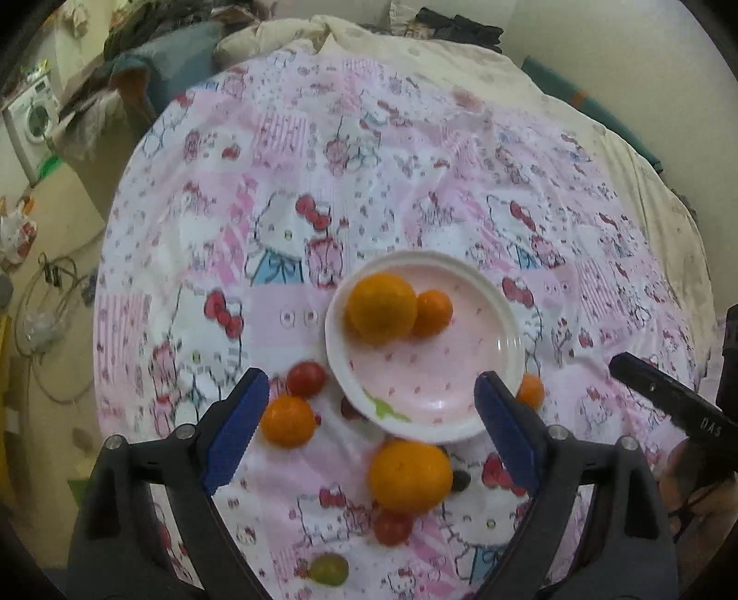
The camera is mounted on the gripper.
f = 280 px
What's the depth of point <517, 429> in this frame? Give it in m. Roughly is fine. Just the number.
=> 0.07
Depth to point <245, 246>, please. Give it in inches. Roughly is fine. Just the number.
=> 11
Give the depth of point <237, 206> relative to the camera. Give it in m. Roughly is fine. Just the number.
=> 0.29
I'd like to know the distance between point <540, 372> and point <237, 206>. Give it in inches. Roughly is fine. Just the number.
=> 16
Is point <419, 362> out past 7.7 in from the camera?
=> Yes
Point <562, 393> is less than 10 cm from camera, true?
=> No
